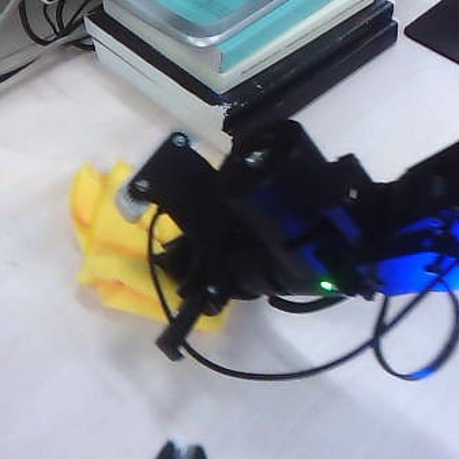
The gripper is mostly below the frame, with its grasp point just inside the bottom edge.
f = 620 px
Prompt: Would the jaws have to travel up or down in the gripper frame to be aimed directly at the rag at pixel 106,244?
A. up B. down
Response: B

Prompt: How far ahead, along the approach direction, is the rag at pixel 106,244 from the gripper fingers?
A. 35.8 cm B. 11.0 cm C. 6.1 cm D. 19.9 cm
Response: A

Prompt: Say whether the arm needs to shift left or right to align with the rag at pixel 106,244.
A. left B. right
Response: A

